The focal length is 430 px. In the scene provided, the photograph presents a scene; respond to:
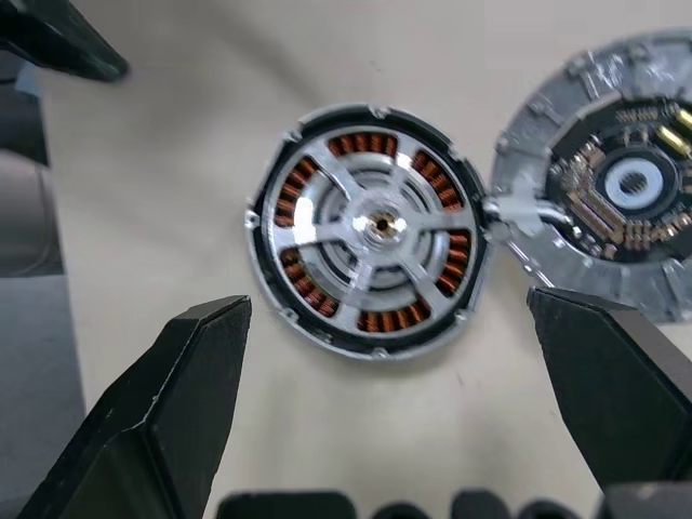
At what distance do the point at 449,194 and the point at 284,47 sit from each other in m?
0.103

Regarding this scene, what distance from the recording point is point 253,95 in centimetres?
18.5

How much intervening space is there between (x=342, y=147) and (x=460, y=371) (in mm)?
103

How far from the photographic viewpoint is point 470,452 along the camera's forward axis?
0.554 feet

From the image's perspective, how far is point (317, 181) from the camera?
16.5 centimetres

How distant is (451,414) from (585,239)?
3.36 inches

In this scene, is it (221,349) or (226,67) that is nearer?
(221,349)

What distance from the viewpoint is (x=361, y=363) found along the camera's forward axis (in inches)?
6.63

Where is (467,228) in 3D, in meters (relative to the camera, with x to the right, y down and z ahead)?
(0.047, -0.011, 0.159)

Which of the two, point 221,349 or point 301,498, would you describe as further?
point 221,349

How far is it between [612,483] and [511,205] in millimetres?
96

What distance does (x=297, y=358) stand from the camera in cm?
16.5

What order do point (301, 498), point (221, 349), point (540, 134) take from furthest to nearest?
point (540, 134) > point (221, 349) > point (301, 498)

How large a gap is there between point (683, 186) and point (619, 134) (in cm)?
2.4

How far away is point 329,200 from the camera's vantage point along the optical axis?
16.4 centimetres

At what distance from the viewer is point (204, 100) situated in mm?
180

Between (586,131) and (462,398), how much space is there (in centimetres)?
10.9

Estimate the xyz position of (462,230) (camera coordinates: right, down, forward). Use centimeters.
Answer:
(4.6, -1.0, 16.0)

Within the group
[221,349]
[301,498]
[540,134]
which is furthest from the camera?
[540,134]

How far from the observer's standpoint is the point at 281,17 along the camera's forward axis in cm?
19.7

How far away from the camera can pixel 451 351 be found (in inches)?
6.95

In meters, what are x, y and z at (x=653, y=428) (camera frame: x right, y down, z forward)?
(0.047, 0.026, 0.063)

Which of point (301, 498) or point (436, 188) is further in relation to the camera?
point (436, 188)
